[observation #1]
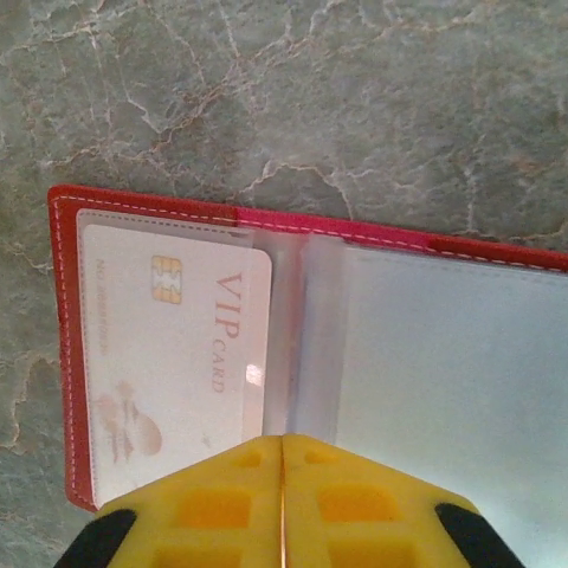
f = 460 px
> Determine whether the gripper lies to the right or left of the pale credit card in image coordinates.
right
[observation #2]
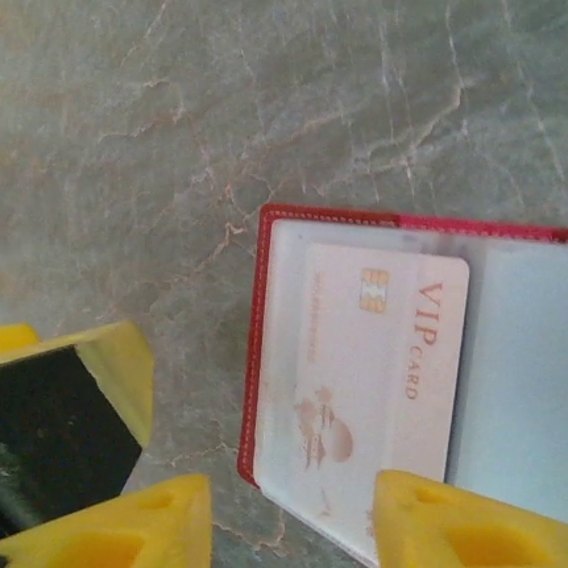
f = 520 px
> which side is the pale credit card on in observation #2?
right
